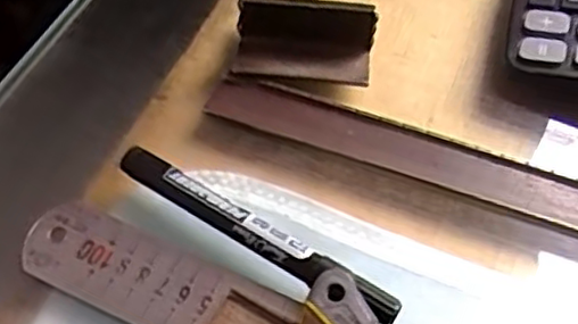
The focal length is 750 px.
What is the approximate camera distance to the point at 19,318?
0.317 m

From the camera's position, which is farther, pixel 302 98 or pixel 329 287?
pixel 302 98

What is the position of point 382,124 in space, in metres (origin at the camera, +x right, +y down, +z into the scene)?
(0.045, -0.018, 0.361)

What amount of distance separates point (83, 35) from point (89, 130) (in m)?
0.064

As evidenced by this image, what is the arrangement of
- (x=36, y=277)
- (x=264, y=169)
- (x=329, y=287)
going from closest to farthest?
(x=329, y=287) → (x=36, y=277) → (x=264, y=169)

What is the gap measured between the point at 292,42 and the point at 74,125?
4.59 inches

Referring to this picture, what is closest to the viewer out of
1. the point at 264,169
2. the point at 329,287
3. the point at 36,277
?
the point at 329,287

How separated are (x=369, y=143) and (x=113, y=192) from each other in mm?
124

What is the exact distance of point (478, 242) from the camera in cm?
33.4

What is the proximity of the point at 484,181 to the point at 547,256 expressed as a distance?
4.3cm

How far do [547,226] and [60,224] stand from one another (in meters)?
0.215

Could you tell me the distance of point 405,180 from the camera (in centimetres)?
34.8

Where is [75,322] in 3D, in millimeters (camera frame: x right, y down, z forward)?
(-88, 66, 315)

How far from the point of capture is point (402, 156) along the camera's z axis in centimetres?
35.3

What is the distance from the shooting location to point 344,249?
0.337m

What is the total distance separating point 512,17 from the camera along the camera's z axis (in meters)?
0.394

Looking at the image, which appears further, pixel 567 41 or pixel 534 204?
pixel 567 41

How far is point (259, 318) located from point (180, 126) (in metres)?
0.119

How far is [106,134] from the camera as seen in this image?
368 millimetres

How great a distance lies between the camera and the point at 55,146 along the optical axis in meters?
0.375

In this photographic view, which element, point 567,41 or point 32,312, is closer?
point 32,312

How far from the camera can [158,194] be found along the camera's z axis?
350mm

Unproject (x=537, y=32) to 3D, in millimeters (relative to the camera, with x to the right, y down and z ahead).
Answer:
(127, -66, 378)
